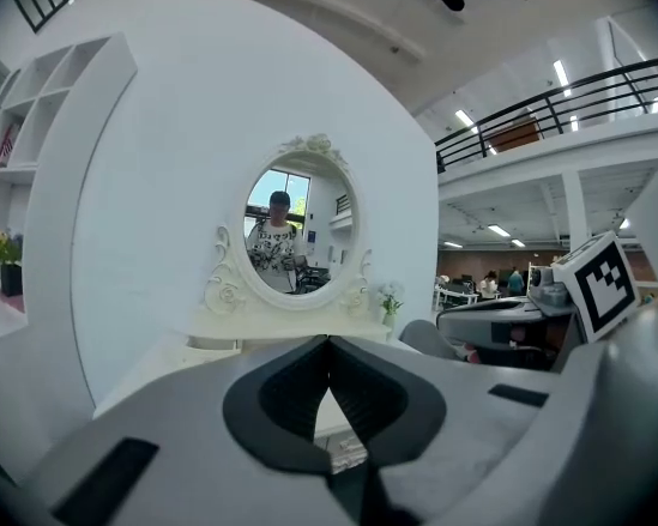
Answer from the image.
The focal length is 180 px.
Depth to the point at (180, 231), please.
About 53.9 cm from the camera.

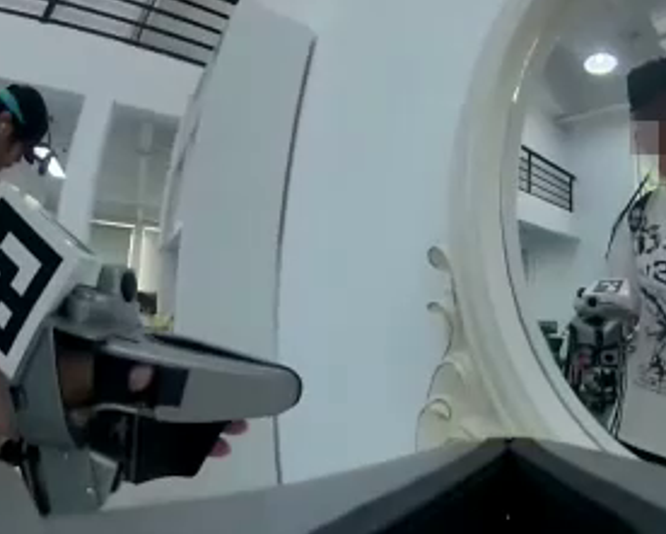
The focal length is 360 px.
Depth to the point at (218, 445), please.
About 23.1 cm from the camera.

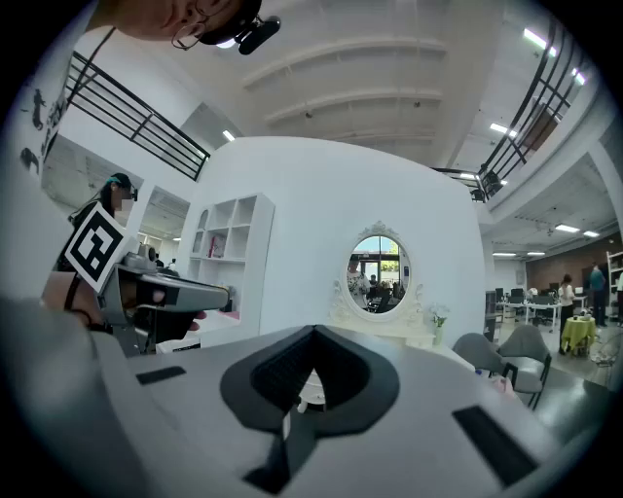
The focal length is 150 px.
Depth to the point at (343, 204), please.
About 121.9 cm from the camera.

